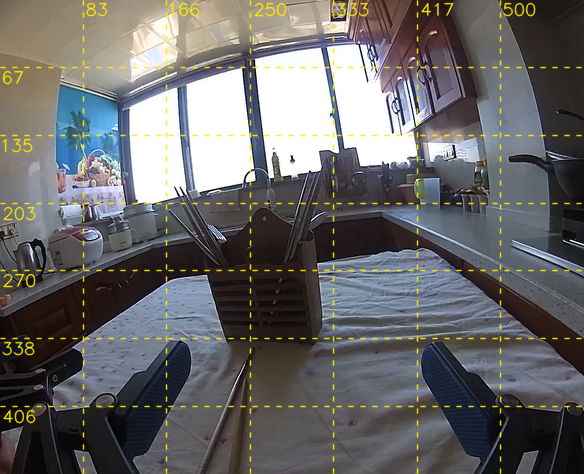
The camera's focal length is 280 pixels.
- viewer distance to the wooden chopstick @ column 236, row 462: 7 inches
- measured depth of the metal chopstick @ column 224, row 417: 9 inches
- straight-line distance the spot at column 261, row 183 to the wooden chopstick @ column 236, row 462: 80 inches
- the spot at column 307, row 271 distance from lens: 14 inches
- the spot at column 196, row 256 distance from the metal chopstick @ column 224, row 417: 58 inches
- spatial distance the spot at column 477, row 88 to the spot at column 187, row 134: 88 inches
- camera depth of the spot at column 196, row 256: 63 inches
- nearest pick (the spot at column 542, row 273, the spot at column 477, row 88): The spot at column 542, row 273
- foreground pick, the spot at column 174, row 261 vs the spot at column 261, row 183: The spot at column 174, row 261
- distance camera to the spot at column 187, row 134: 89 inches
